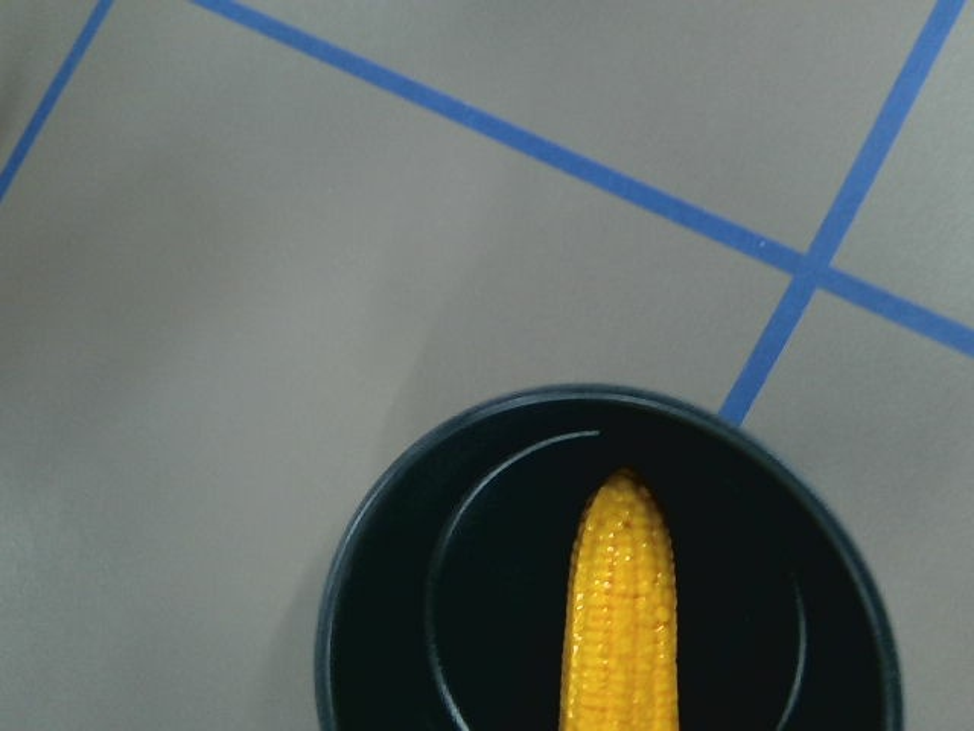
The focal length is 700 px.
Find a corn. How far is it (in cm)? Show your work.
Pixel: (620, 628)
Endpoints: (568, 600), (674, 600)
Span in pixels = 674 − 568 = 106 px
Real span ≈ 3.7 cm
Distance = focal length × real span ÷ span in pixels = 700 × 3.7 ÷ 106 = 24.4 cm
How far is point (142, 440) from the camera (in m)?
0.356
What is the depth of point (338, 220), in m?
0.345
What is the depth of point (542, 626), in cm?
29.5
